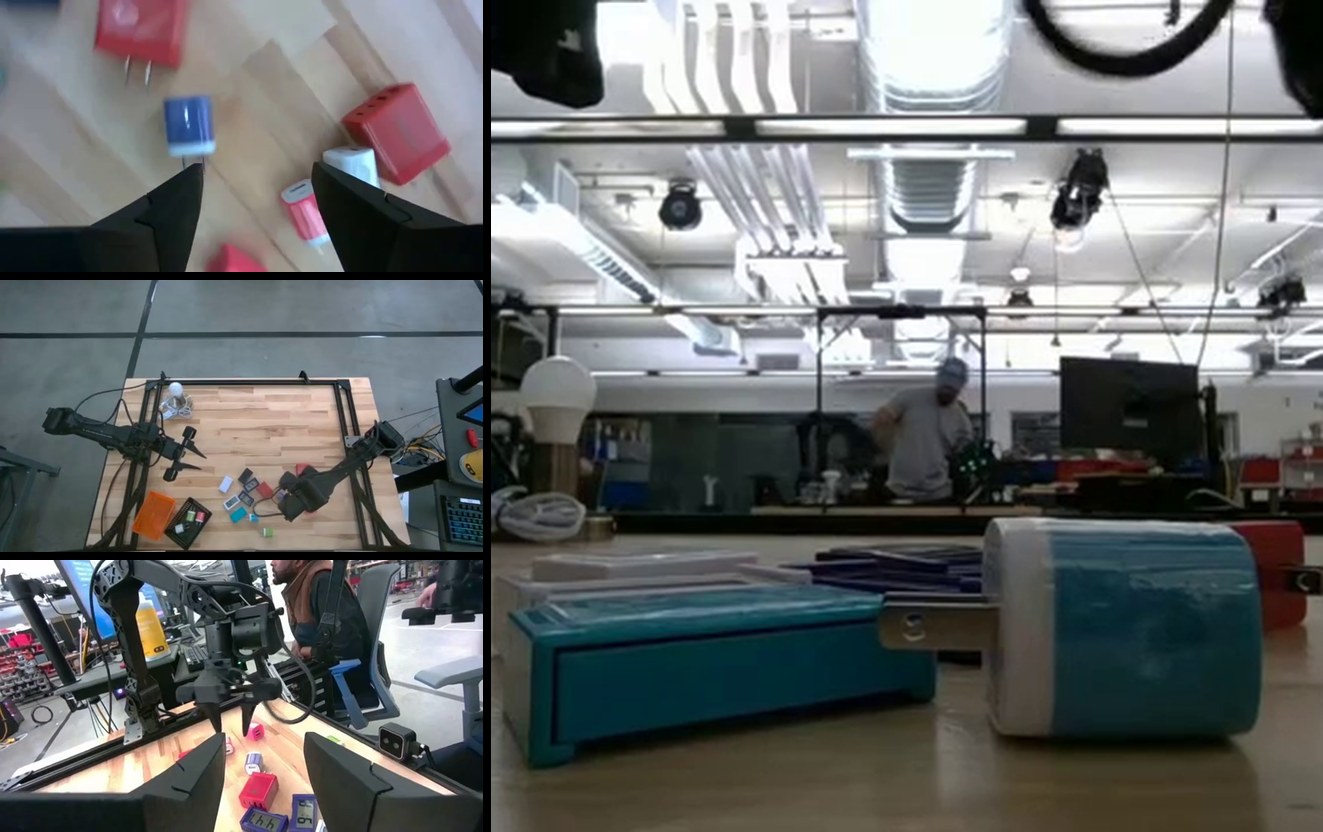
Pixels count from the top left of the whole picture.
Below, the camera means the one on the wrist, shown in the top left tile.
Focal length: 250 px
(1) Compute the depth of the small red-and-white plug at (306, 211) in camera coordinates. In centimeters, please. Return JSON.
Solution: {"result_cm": 16.1}
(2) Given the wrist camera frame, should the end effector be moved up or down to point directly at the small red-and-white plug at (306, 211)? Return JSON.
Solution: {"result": "down"}
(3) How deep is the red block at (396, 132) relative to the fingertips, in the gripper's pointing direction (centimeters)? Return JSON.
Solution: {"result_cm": 5.5}
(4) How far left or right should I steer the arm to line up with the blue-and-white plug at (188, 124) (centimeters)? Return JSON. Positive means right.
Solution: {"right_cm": -4.1}
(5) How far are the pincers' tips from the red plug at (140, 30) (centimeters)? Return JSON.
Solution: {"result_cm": 10.4}
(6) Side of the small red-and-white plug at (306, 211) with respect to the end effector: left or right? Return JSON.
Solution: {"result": "right"}
